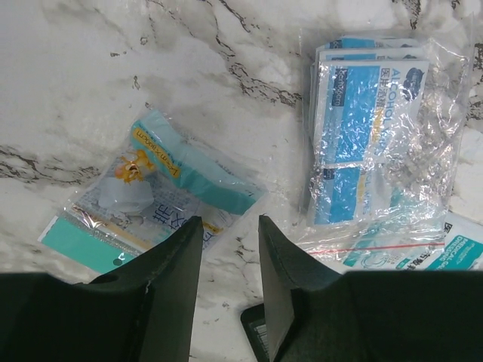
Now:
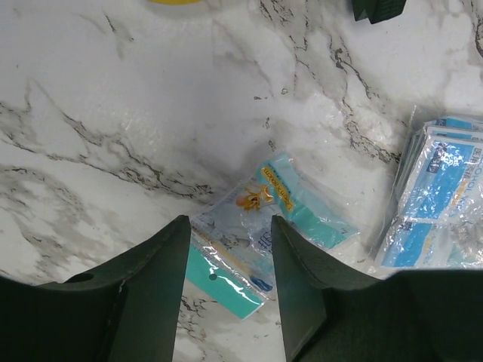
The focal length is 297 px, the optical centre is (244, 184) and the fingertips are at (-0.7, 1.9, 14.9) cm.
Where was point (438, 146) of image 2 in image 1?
[336, 73]
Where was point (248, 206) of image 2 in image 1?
[128, 176]
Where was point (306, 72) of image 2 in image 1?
[162, 12]
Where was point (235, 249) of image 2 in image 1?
[130, 228]
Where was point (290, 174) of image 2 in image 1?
[167, 133]
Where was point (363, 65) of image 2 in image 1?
out of view
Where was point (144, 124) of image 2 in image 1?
out of view
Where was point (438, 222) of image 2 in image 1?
[363, 163]
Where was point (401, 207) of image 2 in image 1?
[317, 154]
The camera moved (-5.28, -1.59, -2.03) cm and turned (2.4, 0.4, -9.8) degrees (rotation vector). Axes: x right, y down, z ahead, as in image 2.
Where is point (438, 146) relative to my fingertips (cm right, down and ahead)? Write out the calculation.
In image 1: (336, 73)
Lens distortion: small
With the camera's turn undone = (336, 73) rotated by (-2.4, -0.4, 9.8) degrees = (349, 104)
Shift in x = 349 − 438 = -89 px
Pixels from centre = 349 − 244 = 105 px
Depth = (focal length × move right − pixels from centre × move ahead) ÷ shift = (297 × (-5.28) − 105 × (-2.03)) ÷ (-89) = (-1568.16 − (-213.15)) ÷ (-89) = -1355.01 ÷ (-89) = 15.2 cm
Right of the camera = (x − centre x) × depth ÷ focal length = (438 − 244) × 15.2 ÷ 297 = 9.9 cm
Down from the camera = (y − centre y) × depth ÷ focal length = (146 − 184) × 15.2 ÷ 297 = -1.9 cm
From the fingertips = (right, down, depth) − fingertips = (9.9, -1.9, 15.2) − (-0.7, 1.9, 14.9) = (10.6, -3.8, 0.3) cm
Would the fingertips close on that exact spot? no
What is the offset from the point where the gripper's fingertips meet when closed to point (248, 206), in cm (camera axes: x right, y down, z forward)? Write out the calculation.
In image 1: (128, 176)
Lens distortion: small
With the camera's turn undone = (128, 176) rotated by (-2.4, -0.4, 9.8) degrees = (128, 169)
Shift in x = 128 − 248 = -120 px
Pixels from centre = 128 − 244 = -116 px
Depth = (focal length × move right − pixels from centre × move ahead) ÷ shift = (297 × (-5.28) − (-116) × (-2.03)) ÷ (-120) = (-1568.16 − 235.48) ÷ (-120) = -1803.64 ÷ (-120) = 15.0 cm
Right of the camera = (x − centre x) × depth ÷ focal length = (248 − 244) × 15.0 ÷ 297 = 0.2 cm
Down from the camera = (y − centre y) × depth ÷ focal length = (206 − 184) × 15.0 ÷ 297 = 1.1 cm
From the fingertips = (right, down, depth) − fingertips = (0.2, 1.1, 15.0) − (-0.7, 1.9, 14.9) = (0.9, -0.8, 0.1) cm
Would the fingertips close on that exact spot? maybe
